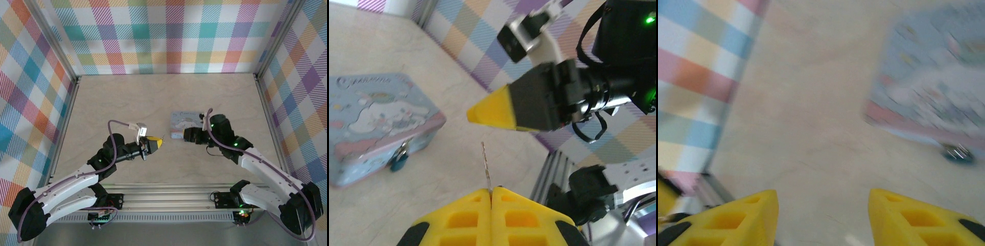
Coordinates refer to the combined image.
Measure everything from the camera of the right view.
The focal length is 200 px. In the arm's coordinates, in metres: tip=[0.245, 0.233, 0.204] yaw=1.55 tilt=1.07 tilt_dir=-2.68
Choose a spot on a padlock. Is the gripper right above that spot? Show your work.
Padlock: at (959, 152)
Where the gripper would land: (930, 207)
Offset right in the image ≈ 0.042 m
Offset up in the image ≈ 0.054 m
Image right, in the arm's axes = (cos(yaw), sin(yaw)) = (cos(1.55), sin(1.55)) = (0.021, 1.000)
Image up, in the arm's axes = (-sin(yaw), cos(yaw)) = (-1.000, 0.021)
Move = offset right · image right + offset up · image up = 0.042 · (0.021, 1.000) + 0.054 · (-1.000, 0.021) = (-0.053, 0.043) m
Target = tip + move = (0.245, 0.233) + (-0.053, 0.043) = (0.192, 0.276) m
Length of the move = √((-0.053)² + 0.043²) = 0.068 m
Lined up (within 0.02 m)? 0.068 ≥ 0.02, so no
